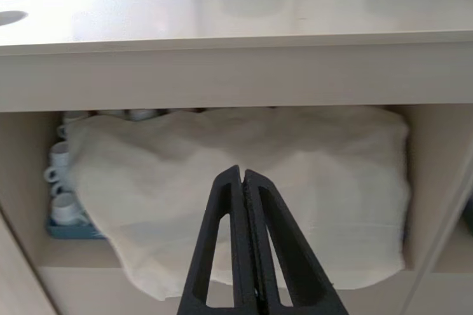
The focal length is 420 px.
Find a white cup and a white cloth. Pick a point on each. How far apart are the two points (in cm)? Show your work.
White cup: at (66, 206), depth ≈ 91.9 cm
White cloth: at (325, 151), depth ≈ 79.6 cm
Gap across the image ≈ 55.2 cm
Depth gap = 91.9 − 79.6 = 12.3 cm
Distance = √(gap across the image² + depth gap²) = √(55.2² + 12.3²) = 56.6 cm
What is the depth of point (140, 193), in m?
0.863
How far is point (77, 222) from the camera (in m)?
0.930
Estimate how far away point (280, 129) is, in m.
0.855
